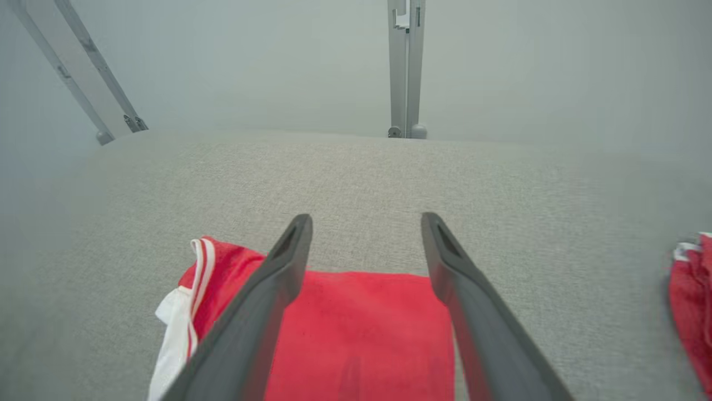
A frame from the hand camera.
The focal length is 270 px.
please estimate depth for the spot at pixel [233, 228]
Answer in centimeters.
In camera coordinates, the spot at pixel [233, 228] has a depth of 30.9 cm.
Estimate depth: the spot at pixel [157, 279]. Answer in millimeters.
In camera coordinates, the spot at pixel [157, 279] has a depth of 272 mm.
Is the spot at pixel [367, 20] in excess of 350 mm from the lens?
yes
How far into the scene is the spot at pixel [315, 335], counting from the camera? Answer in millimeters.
The spot at pixel [315, 335] is at a depth of 207 mm.
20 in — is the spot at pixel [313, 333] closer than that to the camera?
yes
